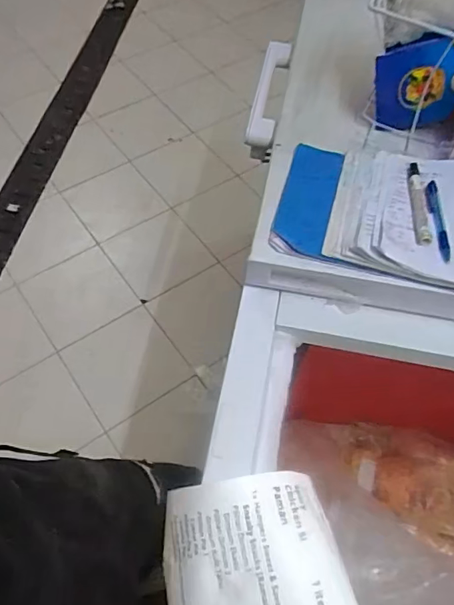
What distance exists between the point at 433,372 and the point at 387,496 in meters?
0.348

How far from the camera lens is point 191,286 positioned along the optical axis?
5.221 ft

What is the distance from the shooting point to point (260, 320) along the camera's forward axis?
28.24 inches

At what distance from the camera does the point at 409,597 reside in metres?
0.687

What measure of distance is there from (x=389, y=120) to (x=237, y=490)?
71.9 cm

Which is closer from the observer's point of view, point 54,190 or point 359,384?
point 359,384

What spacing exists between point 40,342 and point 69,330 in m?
0.091

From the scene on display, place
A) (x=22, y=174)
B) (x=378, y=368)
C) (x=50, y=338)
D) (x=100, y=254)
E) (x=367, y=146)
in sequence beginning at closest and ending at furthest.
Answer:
(x=367, y=146), (x=378, y=368), (x=50, y=338), (x=100, y=254), (x=22, y=174)

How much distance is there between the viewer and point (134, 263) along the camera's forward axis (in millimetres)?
1678

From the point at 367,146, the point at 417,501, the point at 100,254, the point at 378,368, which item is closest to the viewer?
the point at 367,146

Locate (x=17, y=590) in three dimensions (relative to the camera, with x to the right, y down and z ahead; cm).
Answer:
(-11.7, 16.0, 27.4)

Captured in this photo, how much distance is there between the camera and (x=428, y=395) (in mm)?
1161

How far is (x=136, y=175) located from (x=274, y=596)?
1872mm

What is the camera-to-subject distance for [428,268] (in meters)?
0.627

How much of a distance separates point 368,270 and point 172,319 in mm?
982

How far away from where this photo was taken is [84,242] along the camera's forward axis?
5.637 feet

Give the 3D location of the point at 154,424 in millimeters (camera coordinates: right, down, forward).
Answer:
(-205, 341, 1394)

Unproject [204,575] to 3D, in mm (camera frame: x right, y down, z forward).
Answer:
(-8, 100, 181)

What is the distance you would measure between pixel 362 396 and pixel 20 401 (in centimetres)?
93.6

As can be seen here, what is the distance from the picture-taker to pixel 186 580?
0.187 meters

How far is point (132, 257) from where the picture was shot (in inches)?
66.87

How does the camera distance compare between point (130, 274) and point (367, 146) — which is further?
point (130, 274)

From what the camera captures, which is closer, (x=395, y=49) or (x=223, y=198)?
(x=395, y=49)
